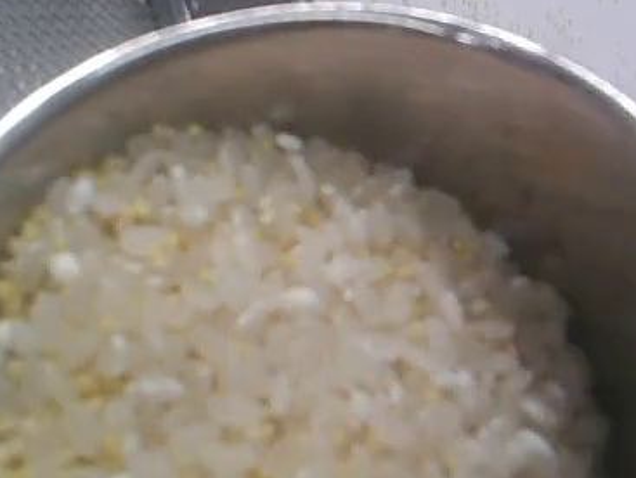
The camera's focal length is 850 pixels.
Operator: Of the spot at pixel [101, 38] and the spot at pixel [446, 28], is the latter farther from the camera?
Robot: No.
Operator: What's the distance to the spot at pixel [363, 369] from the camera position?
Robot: Depth: 89 millimetres.
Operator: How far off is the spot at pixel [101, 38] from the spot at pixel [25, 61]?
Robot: My estimate is 23 millimetres.
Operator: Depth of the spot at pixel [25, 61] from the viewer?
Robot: About 205 millimetres.
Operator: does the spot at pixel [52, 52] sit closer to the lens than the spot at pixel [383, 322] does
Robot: No.
